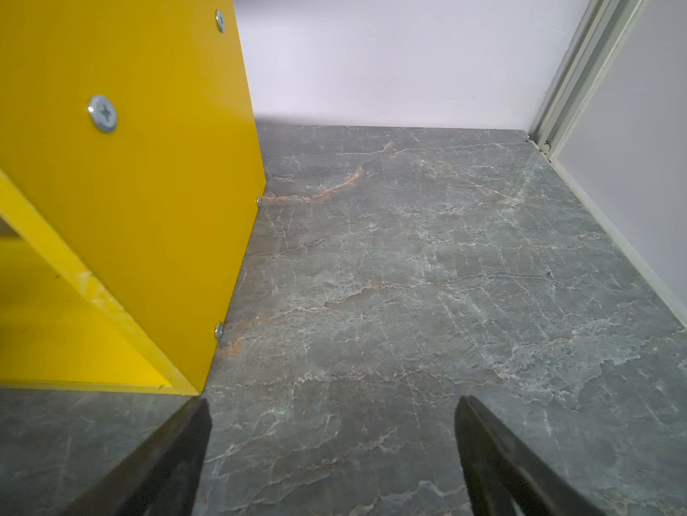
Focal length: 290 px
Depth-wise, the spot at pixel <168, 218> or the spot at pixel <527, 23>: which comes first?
the spot at pixel <168, 218>
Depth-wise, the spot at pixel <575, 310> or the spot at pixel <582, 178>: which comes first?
the spot at pixel <575, 310>
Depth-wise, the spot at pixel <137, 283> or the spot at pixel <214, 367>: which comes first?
the spot at pixel <137, 283>
